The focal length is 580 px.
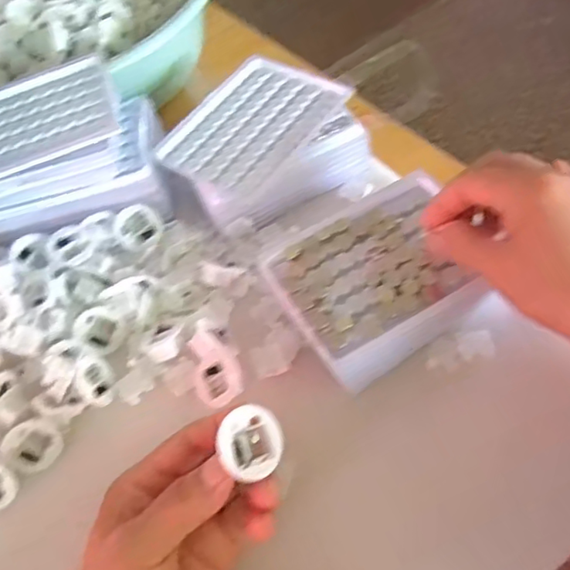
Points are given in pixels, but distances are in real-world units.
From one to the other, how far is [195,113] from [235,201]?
0.288ft

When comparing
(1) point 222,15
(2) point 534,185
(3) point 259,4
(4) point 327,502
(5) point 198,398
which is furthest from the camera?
(3) point 259,4

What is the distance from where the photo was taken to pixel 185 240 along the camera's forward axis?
0.421m

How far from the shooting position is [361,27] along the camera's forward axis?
249.4 cm

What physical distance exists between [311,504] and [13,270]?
0.253 m

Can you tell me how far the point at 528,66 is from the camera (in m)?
1.766

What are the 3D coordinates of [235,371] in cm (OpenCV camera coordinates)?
(-3.1, 5.3, 35.7)

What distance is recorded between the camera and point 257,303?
1.333ft

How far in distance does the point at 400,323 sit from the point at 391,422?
58mm

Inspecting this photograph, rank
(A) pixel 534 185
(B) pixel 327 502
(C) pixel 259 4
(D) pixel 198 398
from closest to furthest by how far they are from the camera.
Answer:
1. (A) pixel 534 185
2. (B) pixel 327 502
3. (D) pixel 198 398
4. (C) pixel 259 4

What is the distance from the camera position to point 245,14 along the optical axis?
231.5 centimetres

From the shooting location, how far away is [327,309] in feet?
1.121

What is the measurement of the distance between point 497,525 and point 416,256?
6.16 inches

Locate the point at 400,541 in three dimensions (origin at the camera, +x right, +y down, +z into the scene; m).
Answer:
(0.062, 0.138, 0.310)

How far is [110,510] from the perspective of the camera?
10.80 inches

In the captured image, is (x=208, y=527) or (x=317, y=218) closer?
(x=208, y=527)

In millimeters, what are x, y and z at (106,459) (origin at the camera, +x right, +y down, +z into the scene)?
(-113, 111, 367)

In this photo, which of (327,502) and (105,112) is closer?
(327,502)

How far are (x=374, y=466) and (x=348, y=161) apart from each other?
0.730 ft

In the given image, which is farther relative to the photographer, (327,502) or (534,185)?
(327,502)

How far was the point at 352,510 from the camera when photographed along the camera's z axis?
1.035 ft

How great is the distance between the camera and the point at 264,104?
0.441 m

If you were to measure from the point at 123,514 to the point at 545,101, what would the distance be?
5.242 feet
